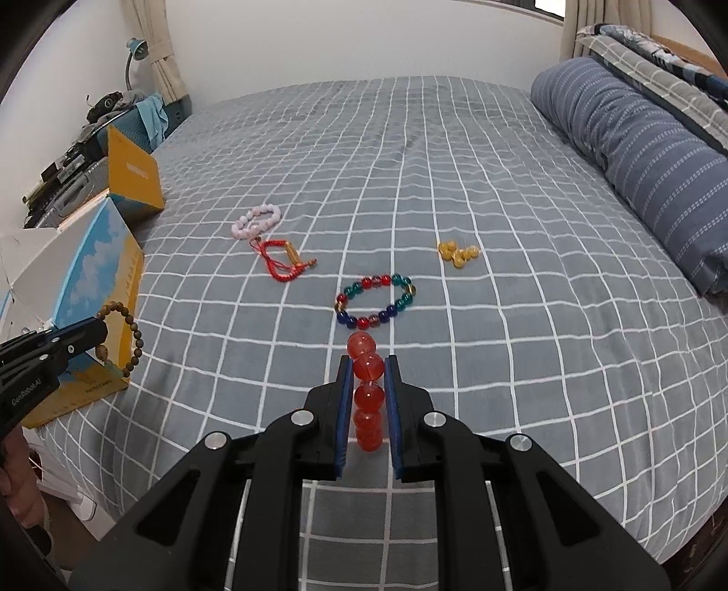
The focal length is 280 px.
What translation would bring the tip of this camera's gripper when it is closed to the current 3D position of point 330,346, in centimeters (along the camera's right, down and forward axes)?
(-3.5, 0.5, 9.5)

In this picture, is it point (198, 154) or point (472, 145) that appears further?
point (198, 154)

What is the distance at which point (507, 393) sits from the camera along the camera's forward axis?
18.8cm

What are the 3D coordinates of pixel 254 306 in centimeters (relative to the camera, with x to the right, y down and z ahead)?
(-11.3, 1.0, 25.0)

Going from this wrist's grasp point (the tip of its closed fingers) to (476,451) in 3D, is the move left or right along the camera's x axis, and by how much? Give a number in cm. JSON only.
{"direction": "right", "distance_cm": 2.5}

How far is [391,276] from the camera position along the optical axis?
0.264 metres

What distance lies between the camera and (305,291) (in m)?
0.258

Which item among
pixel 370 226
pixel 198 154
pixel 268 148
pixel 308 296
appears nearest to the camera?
pixel 308 296

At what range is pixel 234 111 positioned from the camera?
821mm

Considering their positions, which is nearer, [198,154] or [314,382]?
[314,382]

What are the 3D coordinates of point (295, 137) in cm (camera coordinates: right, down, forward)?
(-19.0, -39.3, 59.9)

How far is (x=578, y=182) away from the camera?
41.3 centimetres

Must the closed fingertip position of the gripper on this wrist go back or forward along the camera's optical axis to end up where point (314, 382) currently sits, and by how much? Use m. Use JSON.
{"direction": "forward", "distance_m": 0.077}

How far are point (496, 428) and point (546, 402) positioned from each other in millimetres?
49

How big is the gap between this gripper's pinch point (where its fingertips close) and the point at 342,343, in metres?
0.100

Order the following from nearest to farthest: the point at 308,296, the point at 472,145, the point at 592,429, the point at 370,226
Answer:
the point at 592,429, the point at 308,296, the point at 370,226, the point at 472,145

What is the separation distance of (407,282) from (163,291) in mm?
290

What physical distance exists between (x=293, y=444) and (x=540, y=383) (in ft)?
0.665

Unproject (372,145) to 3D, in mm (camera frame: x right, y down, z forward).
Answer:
(0, -310, 520)

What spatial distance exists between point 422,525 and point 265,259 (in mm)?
279

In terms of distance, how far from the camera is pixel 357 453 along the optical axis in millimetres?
170

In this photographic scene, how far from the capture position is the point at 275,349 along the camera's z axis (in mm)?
224

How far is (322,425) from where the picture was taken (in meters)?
0.074

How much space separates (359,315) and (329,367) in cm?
5.4

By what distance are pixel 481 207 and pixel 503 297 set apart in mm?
157

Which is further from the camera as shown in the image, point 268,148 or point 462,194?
point 268,148

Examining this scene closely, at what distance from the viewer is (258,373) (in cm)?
21.1
